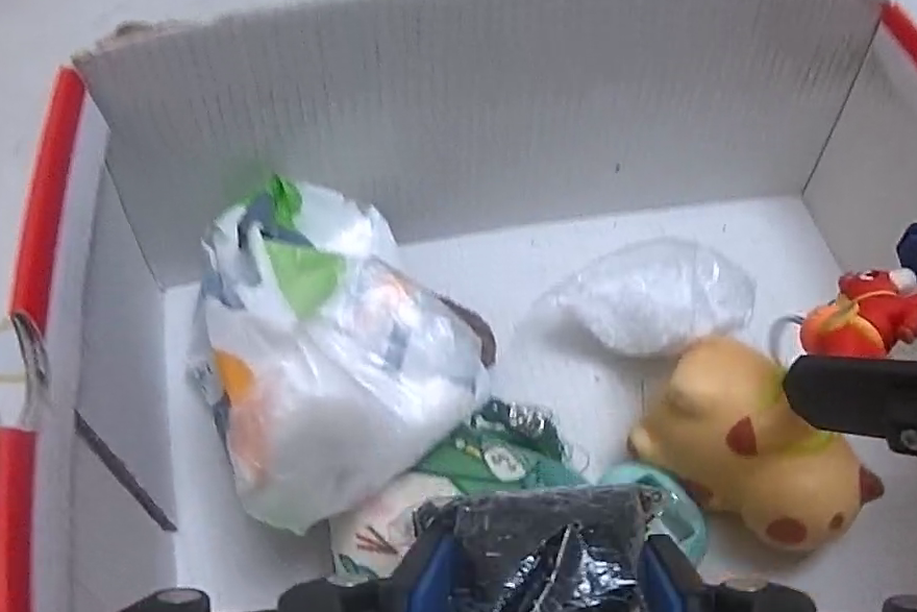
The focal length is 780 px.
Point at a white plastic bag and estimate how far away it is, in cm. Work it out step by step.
Pixel: (647, 299)
Edges: (583, 328), (736, 265)
Apparent size = √((736 − 583)² + (328 − 265)²) = 165 px
True size ≈ 5.5 cm
Distance = focal length × true size ÷ apparent size = 780 × 5.5 ÷ 165 = 26.0 cm
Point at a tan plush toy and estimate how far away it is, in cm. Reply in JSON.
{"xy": [722, 426], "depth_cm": 21.0}
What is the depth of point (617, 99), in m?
0.25
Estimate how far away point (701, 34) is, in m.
0.24
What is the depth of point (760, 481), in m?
0.21
